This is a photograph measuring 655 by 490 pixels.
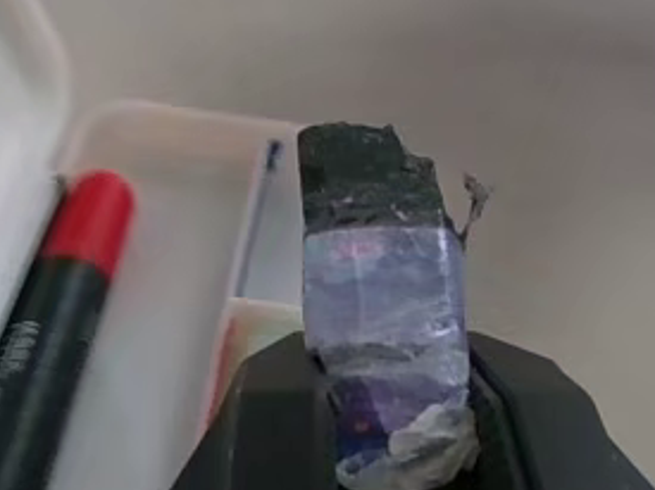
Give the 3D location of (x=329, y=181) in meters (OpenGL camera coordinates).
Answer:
(0.000, 0.007, -0.103)

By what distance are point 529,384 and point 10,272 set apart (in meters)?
0.17

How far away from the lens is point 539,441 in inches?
2.87

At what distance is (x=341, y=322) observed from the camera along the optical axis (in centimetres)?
8.7

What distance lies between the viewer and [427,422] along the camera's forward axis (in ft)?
0.27

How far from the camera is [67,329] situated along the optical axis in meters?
0.21

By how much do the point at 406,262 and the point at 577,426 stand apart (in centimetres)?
2.5

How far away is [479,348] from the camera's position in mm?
91

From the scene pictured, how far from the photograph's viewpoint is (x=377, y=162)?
0.11m

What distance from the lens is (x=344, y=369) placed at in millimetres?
84

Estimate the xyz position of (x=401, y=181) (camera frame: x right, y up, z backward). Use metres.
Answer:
(0.008, 0.007, -0.104)

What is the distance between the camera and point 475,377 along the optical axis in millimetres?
85

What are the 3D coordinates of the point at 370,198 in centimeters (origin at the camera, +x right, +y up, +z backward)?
(0.5, 0.5, -10.1)

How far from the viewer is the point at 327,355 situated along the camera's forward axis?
0.09 m
